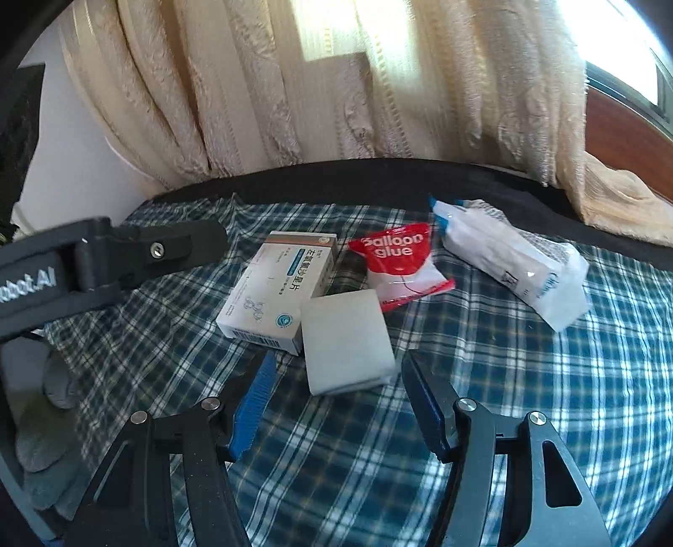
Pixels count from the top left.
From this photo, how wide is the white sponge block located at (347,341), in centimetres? 4.4 cm
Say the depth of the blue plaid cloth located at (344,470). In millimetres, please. 113 mm
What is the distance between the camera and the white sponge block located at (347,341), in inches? 5.1 in
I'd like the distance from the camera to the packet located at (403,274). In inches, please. 6.5 in
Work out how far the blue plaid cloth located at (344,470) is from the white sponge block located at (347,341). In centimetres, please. 7.2 cm
